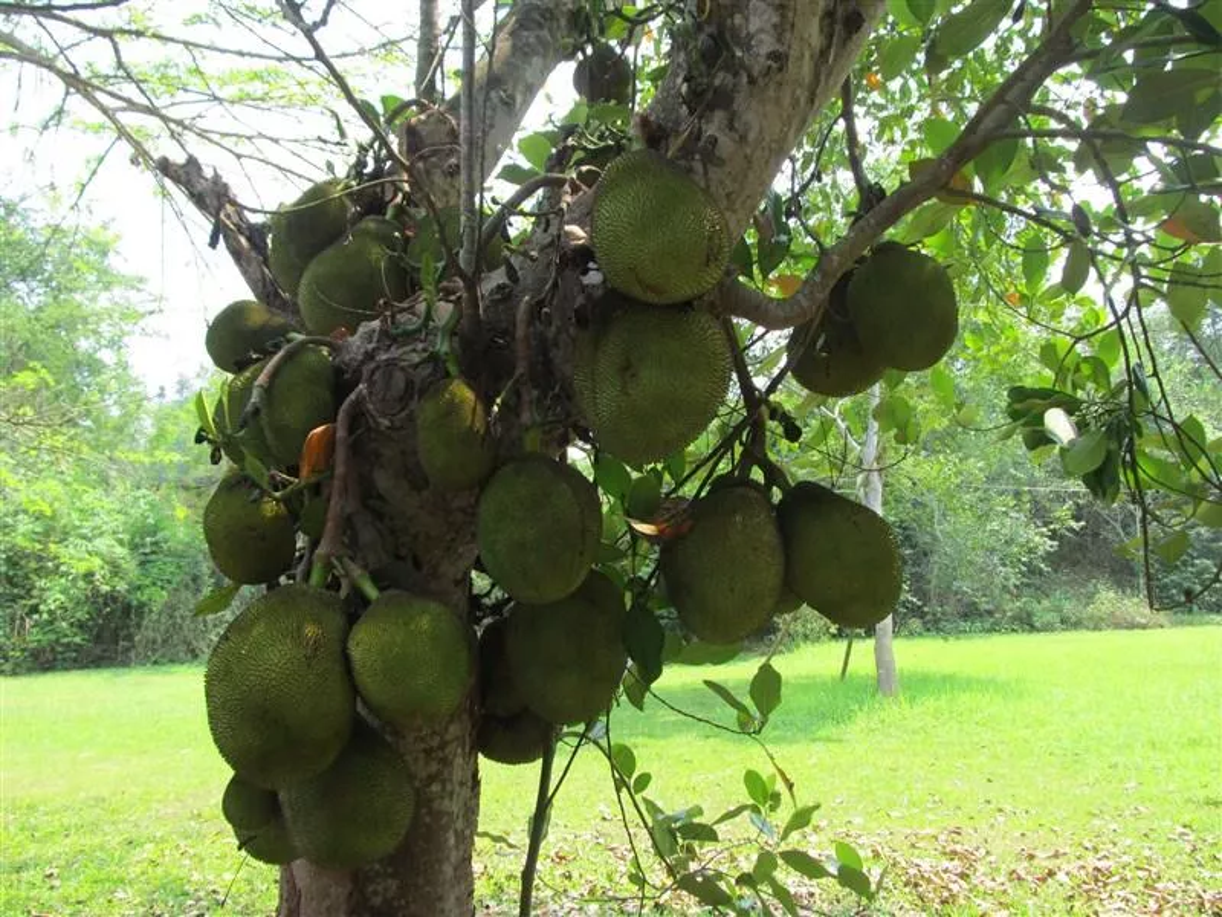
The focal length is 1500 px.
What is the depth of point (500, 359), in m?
2.605
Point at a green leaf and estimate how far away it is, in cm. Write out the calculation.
Pixel: (643, 641)
Edge pixels: (636, 602), (651, 683)
Size in pixels = √((651 − 636)² + (683 − 602)²) = 82 px
Real size ≈ 15.1 cm
Distance from the camera = focal length × real size ÷ size in pixels = 1500 × 15.1 ÷ 82 = 276.2 cm
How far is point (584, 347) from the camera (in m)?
2.540
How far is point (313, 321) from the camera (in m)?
3.041
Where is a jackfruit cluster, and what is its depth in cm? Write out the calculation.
Pixel: (877, 323)
Edge pixels: (795, 379), (947, 274)
Size in pixels = √((947 − 795)² + (379 − 274)²) = 185 px
Real size ≈ 35.0 cm
Distance from the camera = focal length × real size ÷ size in pixels = 1500 × 35.0 ÷ 185 = 283.8 cm
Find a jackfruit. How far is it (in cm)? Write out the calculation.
Pixel: (281, 686)
Edge pixels: (266, 786), (297, 586)
Size in pixels = √((297 − 266)² + (786 − 586)²) = 202 px
Real size ≈ 32.4 cm
Distance from the camera = focal length × real size ÷ size in pixels = 1500 × 32.4 ÷ 202 = 240.6 cm
